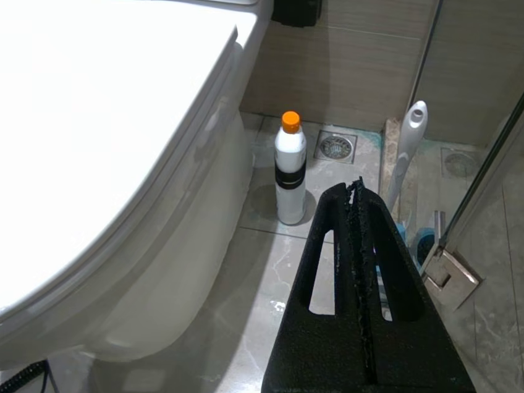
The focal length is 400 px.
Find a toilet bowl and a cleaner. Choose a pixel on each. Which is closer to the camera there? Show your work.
Toilet bowl: pixel (173, 260), depth: about 66.2 cm
Cleaner: pixel (290, 170), depth: about 74.4 cm
Compare the depths: 66.2 < 74.4
Closer: toilet bowl
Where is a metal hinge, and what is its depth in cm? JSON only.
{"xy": [449, 276], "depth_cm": 50.3}
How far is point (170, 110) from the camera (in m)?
0.441
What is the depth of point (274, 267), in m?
0.830
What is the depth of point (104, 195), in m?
0.375
